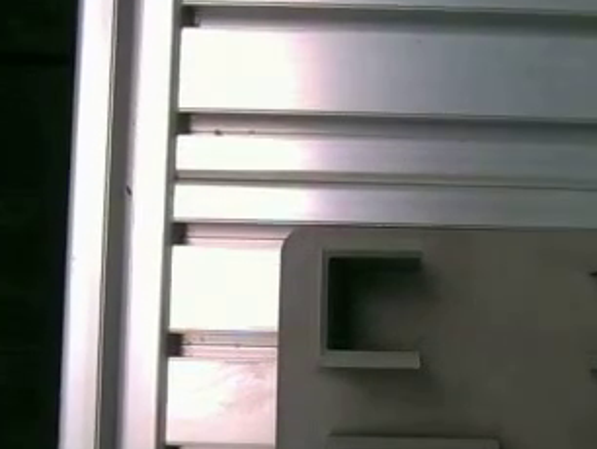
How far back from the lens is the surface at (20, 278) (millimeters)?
1153
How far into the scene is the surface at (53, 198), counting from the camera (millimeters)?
1165
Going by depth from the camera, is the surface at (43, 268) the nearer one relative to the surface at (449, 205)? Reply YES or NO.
NO
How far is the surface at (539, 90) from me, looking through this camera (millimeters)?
279
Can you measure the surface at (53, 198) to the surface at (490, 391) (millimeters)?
1002
